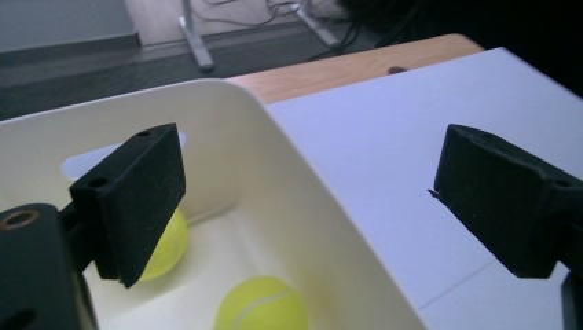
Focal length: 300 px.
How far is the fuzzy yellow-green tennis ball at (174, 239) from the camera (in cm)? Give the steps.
True size: about 5.0 cm
Edge pixels: (156, 276), (185, 219)
Size in pixels = sqrt((185 - 156)^2 + (276 - 219)^2) = 64 px
Depth = focal length * true size / size in pixels = 300 * 5.0 / 64 = 23.4 cm
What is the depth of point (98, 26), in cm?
139.3
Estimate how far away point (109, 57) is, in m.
1.503
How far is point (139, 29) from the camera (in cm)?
169.2
